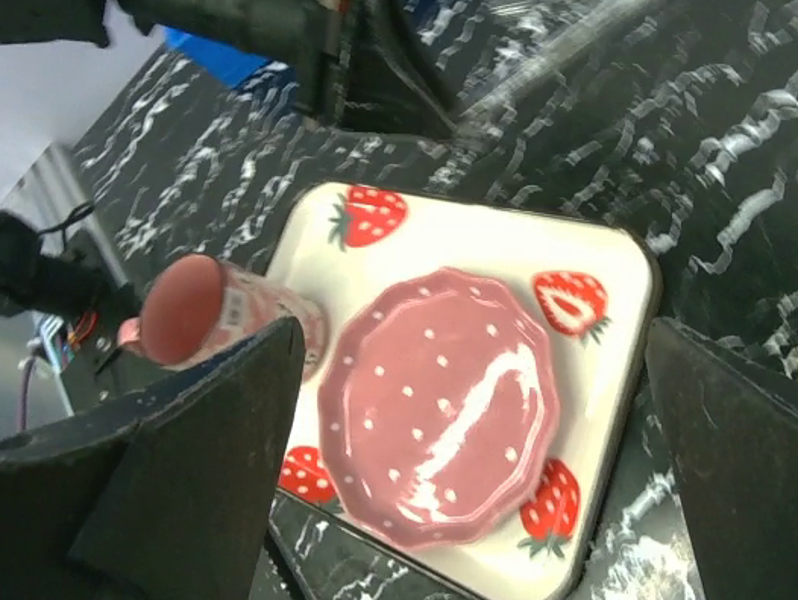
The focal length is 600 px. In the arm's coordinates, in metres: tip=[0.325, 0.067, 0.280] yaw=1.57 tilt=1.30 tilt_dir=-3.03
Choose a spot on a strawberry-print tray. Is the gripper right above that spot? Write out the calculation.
Strawberry-print tray: pixel (355, 240)
Where the gripper would land: (645, 438)
Error right in the image: about -0.233 m
Error up in the image: about 0.182 m
Image right, in the arm's axes = (cos(yaw), sin(yaw)) = (cos(1.57), sin(1.57)) = (0.001, 1.000)
Image up, in the arm's axes = (-sin(yaw), cos(yaw)) = (-1.000, 0.001)
Move = error right * image right + error up * image up = -0.233 * (0.001, 1.000) + 0.182 * (-1.000, 0.001) = (-0.182, -0.233) m
Target = tip + move = (0.325, 0.067) + (-0.182, -0.233) = (0.143, -0.166) m
Distance to move = sqrt((-0.182)^2 + (-0.233)^2) = 0.296 m
Lined up (within 0.02 m)? 0.296 >= 0.02, so no
